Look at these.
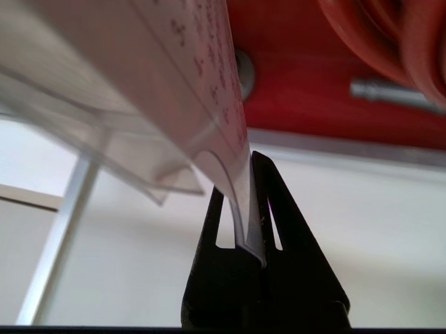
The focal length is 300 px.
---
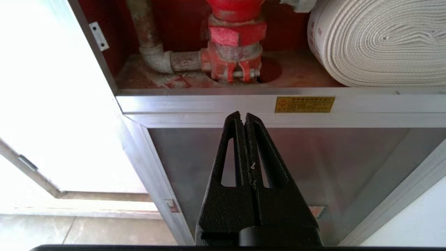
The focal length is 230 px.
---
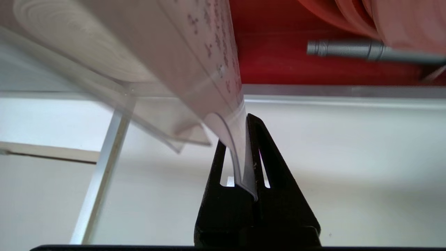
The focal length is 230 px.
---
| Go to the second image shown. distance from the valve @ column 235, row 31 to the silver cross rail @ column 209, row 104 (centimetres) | 11.6 |
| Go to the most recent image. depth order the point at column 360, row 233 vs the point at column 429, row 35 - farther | point at column 360, row 233 |
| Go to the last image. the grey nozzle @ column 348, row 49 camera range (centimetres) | 40.9 |
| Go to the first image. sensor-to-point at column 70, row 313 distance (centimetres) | 48.7 |
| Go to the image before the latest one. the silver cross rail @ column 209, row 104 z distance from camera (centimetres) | 36.3 |
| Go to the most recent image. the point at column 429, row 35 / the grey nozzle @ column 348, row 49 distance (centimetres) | 23.7 |
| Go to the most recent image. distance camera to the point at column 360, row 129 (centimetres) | 41.3 |
